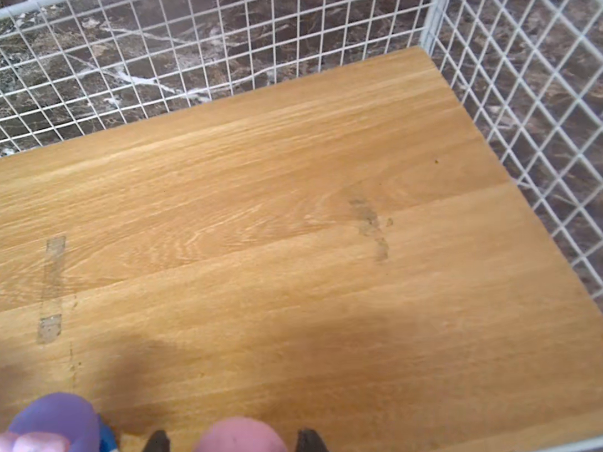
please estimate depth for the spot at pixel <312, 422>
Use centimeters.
13.9 cm
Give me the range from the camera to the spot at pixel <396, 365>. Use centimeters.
15.0 cm
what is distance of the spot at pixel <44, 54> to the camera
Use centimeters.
25.9 cm
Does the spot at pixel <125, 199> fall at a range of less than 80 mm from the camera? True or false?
False
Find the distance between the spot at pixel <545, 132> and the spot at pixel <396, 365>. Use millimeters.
149 mm
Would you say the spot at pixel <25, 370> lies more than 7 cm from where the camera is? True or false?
True
